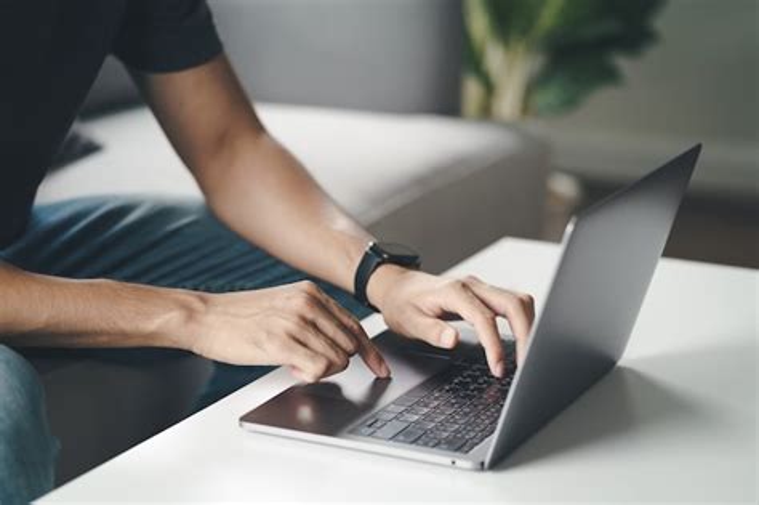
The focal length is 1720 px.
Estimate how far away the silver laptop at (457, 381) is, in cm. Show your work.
Edge pixels: (239, 425), (700, 150)
True size ≈ 45.1 cm
Apparent size = sqrt((700 - 239)^2 + (425 - 150)^2) = 537 px
Depth = focal length * true size / apparent size = 1720 * 45.1 / 537 = 144.5 cm
